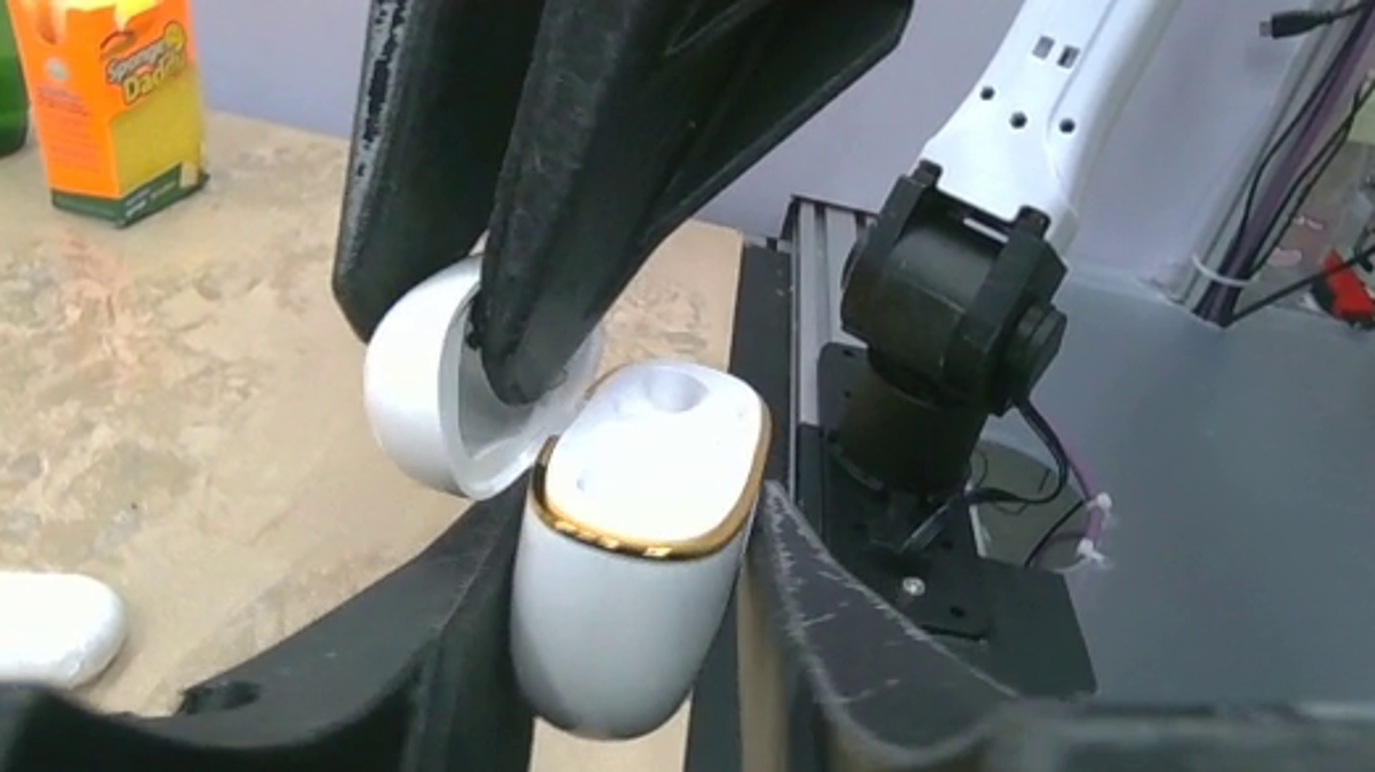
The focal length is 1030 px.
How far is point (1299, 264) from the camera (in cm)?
73.3
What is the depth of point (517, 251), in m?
0.103
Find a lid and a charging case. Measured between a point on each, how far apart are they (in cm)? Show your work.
Lid: at (433, 401), depth ≈ 9.8 cm
Charging case: at (628, 583), depth ≈ 10.1 cm
Gap in the image plane ≈ 2.6 cm
Depth gap = 10.1 − 9.8 = 0.3 cm
Distance = √(gap in the image plane² + depth gap²) = √(2.6² + 0.3²) = 2.6 cm
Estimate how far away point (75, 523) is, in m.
0.385
